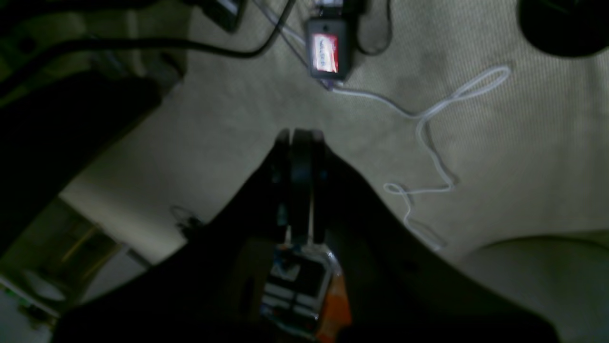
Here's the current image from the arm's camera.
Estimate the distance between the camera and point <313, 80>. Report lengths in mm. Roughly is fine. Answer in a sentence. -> From the viewpoint of this photo, point <313, 80> is 725 millimetres away.
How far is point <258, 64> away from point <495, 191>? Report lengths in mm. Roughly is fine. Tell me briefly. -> Between point <258, 64> and point <495, 191>, the distance is 793 millimetres.
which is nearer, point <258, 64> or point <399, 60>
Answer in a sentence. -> Weighing point <258, 64> against point <399, 60> for camera distance, the nearer is point <399, 60>.
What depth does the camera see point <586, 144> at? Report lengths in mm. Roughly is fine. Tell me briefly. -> The distance from the camera to point <586, 144> is 599 millimetres.
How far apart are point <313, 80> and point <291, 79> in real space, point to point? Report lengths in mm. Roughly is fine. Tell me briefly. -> From point <313, 80> to point <291, 79> it is 65 millimetres.
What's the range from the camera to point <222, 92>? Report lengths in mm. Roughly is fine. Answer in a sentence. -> As far as I can tell, point <222, 92> is 870 millimetres from the camera.
